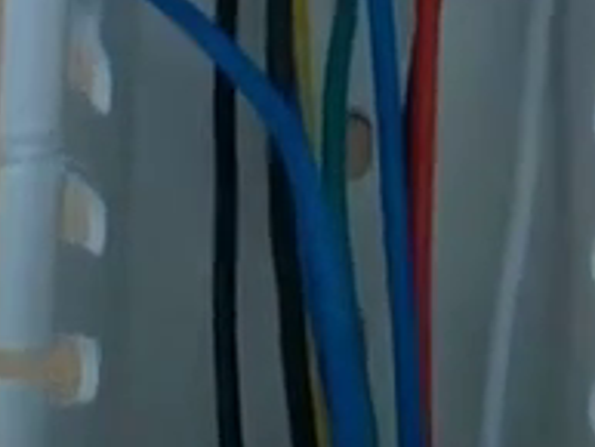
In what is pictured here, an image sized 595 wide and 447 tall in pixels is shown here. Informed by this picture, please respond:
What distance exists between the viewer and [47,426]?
7.7 cm

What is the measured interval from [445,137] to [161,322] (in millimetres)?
35

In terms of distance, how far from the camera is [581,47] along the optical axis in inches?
4.09

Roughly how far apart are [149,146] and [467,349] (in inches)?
1.54

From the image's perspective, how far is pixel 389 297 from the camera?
0.10 metres

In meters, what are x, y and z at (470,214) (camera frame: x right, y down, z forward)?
(0.018, -0.001, 0.104)

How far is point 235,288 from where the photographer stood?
104 mm

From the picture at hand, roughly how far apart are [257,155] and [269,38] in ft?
0.04

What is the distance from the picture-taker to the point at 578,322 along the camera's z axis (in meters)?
0.10

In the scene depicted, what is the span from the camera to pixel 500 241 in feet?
0.34

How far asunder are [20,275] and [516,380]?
0.05 metres

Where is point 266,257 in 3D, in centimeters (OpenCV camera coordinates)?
(-0.3, 0.4, 10.5)

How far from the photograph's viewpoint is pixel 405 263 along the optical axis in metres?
0.10

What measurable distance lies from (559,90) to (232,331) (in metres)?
0.04

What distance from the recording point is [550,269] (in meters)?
0.10

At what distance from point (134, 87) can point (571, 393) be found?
0.06 m

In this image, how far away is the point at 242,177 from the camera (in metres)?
0.11

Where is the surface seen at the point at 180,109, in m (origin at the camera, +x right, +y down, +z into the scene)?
(-0.012, -0.012, 0.107)
